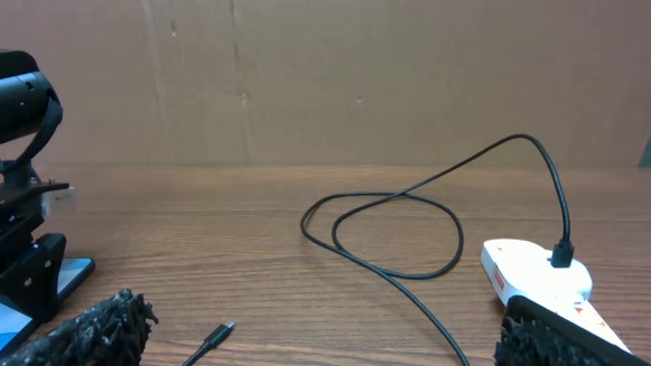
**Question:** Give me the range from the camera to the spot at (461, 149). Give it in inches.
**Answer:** 24 in.

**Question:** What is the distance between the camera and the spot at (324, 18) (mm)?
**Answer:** 543 mm.

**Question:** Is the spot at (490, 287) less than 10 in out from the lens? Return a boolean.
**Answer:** False

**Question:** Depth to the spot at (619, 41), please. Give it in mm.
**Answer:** 528 mm.

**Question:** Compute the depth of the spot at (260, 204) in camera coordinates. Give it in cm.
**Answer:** 52 cm.

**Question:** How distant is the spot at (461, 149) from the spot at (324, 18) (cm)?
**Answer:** 31 cm.

